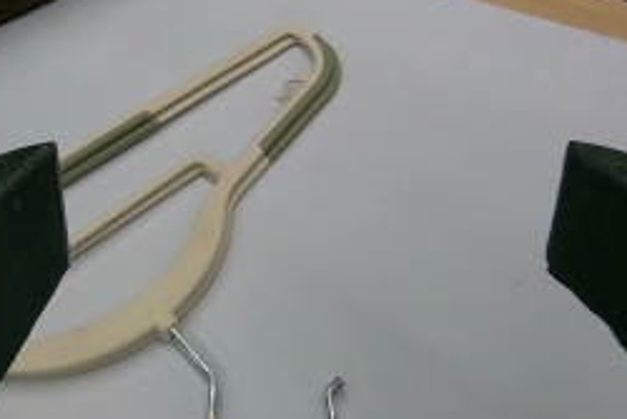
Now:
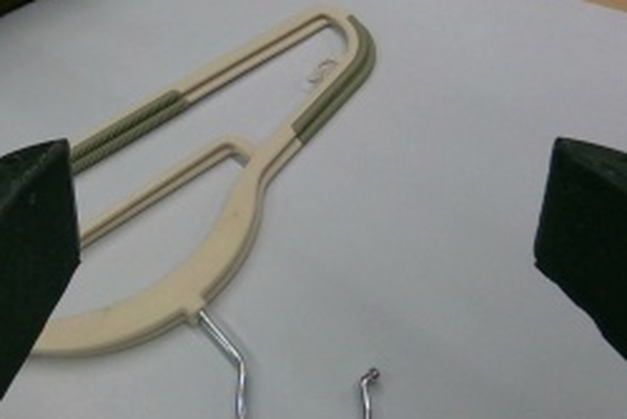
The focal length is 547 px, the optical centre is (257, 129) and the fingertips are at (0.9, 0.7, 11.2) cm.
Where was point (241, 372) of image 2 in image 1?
[211, 386]
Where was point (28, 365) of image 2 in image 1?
[8, 380]
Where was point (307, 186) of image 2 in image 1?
[275, 203]
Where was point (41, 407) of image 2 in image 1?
out of view
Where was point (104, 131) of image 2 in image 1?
[76, 153]
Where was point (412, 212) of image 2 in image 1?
[377, 225]
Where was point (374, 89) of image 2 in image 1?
[339, 106]
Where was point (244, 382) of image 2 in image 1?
[215, 396]
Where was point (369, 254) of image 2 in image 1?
[337, 267]
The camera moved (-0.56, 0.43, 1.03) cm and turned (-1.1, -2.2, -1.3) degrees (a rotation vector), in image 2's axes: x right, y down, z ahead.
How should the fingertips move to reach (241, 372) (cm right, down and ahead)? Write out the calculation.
In image 1: (211, 386)
Lens distortion: small
Corrected for the turn = (211, 386) rotated by (1.1, 2.2, 1.3) degrees = (227, 372)
Shift in x = 227 − 241 = -14 px
Pixels from centre = 227 − 257 = -30 px
Depth = (focal length × move right − pixels from centre × move ahead) / shift = (547 × (-0.56) − (-30) × 1.03) / (-14) = (-306.32 − (-30.9)) / (-14) = -275.42 / (-14) = 19.7 cm
Right of the camera = (x − centre x) × depth / focal length = (241 − 257) × 19.7 / 547 = -0.6 cm
Down from the camera = (y − centre y) × depth / focal length = (372 − 129) × 19.7 / 547 = 8.8 cm
From the fingertips = (right, down, depth) − fingertips = (-0.6, 8.8, 19.7) − (0.9, 0.7, 11.2) = (-1.5, 8.1, 8.5) cm
Between the fingers? no
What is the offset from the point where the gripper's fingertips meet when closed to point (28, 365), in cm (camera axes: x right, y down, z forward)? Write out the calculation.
In image 1: (8, 380)
Lens distortion: small
Corrected for the turn = (8, 380) rotated by (1.1, 2.2, 1.3) degrees = (30, 358)
Shift in y = 358 − 365 = -7 px, too small to triangulate
Estimated depth ≈ 21.6 cm
Right of the camera = (x − centre x) × depth / focal length = (28 − 257) × 21.6 / 547 = -9.0 cm
Down from the camera = (y − centre y) × depth / focal length = (365 − 129) × 21.6 / 547 = 9.3 cm
From the fingertips = (right, down, depth) − fingertips = (-9.0, 9.3, 21.6) − (0.9, 0.7, 11.2) = (-9.9, 8.6, 10.4) cm
Between the fingers? no
